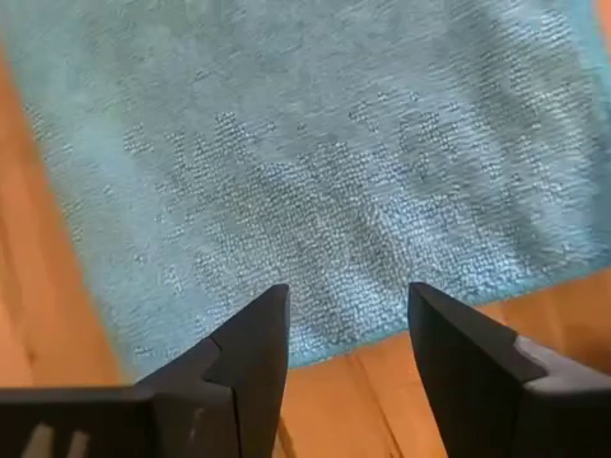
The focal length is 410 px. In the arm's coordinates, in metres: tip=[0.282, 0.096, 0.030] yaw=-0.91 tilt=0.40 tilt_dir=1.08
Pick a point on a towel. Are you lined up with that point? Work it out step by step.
Towel: at (345, 148)
Spot straight below the gripper: (362, 282)
Offset right in the picture ~ -0.006 m
Offset up in the picture ~ 0.049 m
Picture right, in the arm's axes = (cos(yaw), sin(yaw)) = (cos(-0.91), sin(-0.91)) = (0.614, -0.790)
Picture up, in the arm's axes = (-sin(yaw), cos(yaw)) = (0.790, 0.614)
Move = offset right * picture right + offset up * picture up = -0.006 * (0.614, -0.790) + 0.049 * (0.790, 0.614) = (0.035, 0.035) m
New position = tip + move = (0.282, 0.096) + (0.035, 0.035) = (0.317, 0.131) m
Length of the move = sqrt(0.035**2 + 0.035**2) = 0.049 m
Lined up (within 0.02 m)? 0.049 >= 0.02, so no
